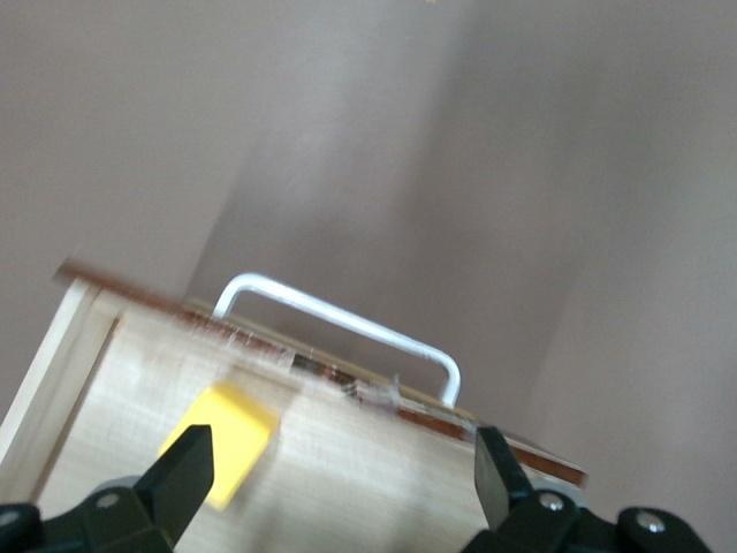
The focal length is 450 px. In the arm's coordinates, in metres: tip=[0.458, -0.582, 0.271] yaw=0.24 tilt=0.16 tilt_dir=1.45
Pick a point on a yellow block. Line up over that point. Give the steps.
Yellow block: at (242, 423)
Spot straight below the gripper: (346, 364)
Gap right in the image ≈ -0.062 m
Gap up in the image ≈ -0.015 m
Image right, in the arm's axes = (cos(yaw), sin(yaw)) = (cos(0.24), sin(0.24)) = (0.971, 0.238)
Image up, in the arm's axes = (-sin(yaw), cos(yaw)) = (-0.238, 0.971)
Move = gap right · image right + gap up · image up = -0.062 · (0.971, 0.238) + (-0.015) · (-0.238, 0.971) = (-0.057, -0.029) m
New position = tip + move = (0.458, -0.582) + (-0.057, -0.029) = (0.401, -0.611) m
Length of the move = √((-0.057)² + (-0.029)²) = 0.064 m
Already lined up (within 0.02 m)? 0.064 ≥ 0.02, so no
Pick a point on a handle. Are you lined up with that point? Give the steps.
Handle: at (255, 282)
Spot straight below the gripper: (346, 364)
Gap right in the image ≈ -0.065 m
Gap up in the image ≈ 0.074 m
Image right, in the arm's axes = (cos(yaw), sin(yaw)) = (cos(0.24), sin(0.24)) = (0.971, 0.238)
Image up, in the arm's axes = (-sin(yaw), cos(yaw)) = (-0.238, 0.971)
Move = gap right · image right + gap up · image up = -0.065 · (0.971, 0.238) + 0.074 · (-0.238, 0.971) = (-0.081, 0.056) m
New position = tip + move = (0.458, -0.582) + (-0.081, 0.056) = (0.377, -0.526) m
Length of the move = √((-0.081)² + 0.056²) = 0.098 m
Lined up (within 0.02 m)? 0.098 ≥ 0.02, so no
